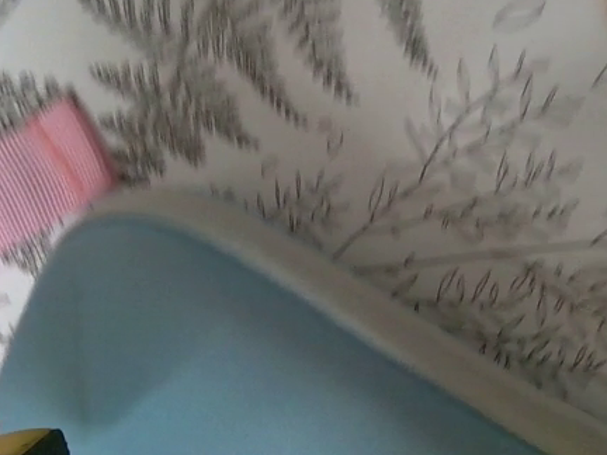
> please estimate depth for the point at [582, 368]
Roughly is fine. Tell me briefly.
The estimated depth of the point at [582, 368] from the camera is 118 millimeters.
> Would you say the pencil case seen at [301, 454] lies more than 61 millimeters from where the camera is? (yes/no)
yes
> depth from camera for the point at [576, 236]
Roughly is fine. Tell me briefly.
The distance from the camera to the point at [576, 236] is 113 millimeters.
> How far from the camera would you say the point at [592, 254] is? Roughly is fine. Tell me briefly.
The estimated depth of the point at [592, 254] from the camera is 113 millimeters.
